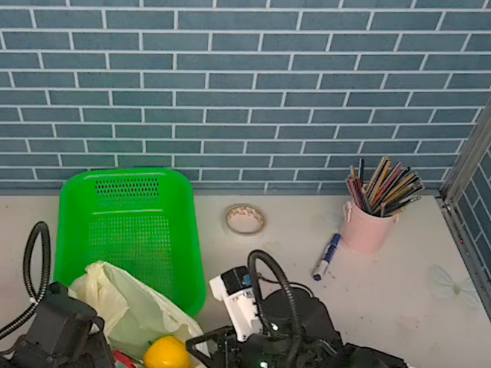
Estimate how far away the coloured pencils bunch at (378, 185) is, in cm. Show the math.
Edge pixels: (356, 207), (400, 163)
Physical size ≈ 12.0 cm
Size in pixels = √((400 - 356)² + (207 - 163)²) = 62 px
Focal length ≈ 550 px
Depth = focal length × physical size / size in pixels = 550 × 12.0 / 62 = 106.5 cm
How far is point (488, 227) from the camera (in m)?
1.15
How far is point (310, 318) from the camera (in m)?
0.58
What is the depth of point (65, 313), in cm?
59.0
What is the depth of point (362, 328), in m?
1.02
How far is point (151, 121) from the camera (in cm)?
112.1
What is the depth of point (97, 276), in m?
0.76
